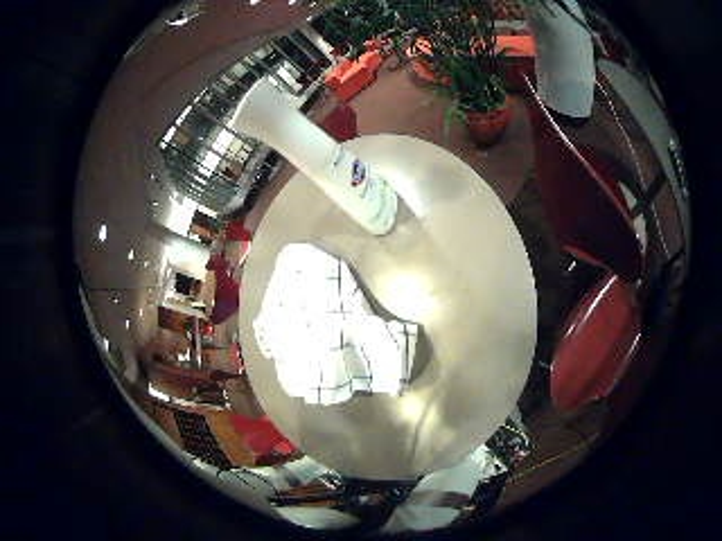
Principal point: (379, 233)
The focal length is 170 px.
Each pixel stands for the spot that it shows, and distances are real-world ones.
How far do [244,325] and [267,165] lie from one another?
461.5cm

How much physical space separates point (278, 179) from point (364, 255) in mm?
3890

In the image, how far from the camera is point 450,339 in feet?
0.60

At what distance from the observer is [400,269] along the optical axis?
0.839 ft

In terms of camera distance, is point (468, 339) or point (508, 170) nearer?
point (468, 339)

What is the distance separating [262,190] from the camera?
3.68 meters

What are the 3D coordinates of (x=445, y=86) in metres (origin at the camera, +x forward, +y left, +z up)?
(0.895, -0.415, 0.952)

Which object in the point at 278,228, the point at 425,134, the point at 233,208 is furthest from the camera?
the point at 233,208

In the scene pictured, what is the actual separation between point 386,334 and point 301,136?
256mm

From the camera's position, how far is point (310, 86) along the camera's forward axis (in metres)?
3.79

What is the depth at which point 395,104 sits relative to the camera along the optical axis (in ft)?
6.49

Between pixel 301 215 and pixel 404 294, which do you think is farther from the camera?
pixel 301 215

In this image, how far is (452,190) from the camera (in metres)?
0.26

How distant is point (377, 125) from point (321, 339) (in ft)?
7.47

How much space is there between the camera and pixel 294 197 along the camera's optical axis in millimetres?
557

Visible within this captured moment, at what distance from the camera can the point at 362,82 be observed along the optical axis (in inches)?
112.83

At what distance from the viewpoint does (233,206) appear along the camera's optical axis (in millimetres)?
3655

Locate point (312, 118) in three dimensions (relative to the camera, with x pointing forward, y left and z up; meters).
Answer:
(3.763, 1.884, 2.860)

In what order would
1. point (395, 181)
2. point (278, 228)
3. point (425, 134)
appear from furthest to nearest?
point (425, 134), point (278, 228), point (395, 181)

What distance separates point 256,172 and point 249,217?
119.3cm

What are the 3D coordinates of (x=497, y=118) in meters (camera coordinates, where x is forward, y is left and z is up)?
(0.855, -0.745, 0.717)

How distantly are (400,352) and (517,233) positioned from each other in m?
0.21

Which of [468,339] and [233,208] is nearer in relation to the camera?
[468,339]
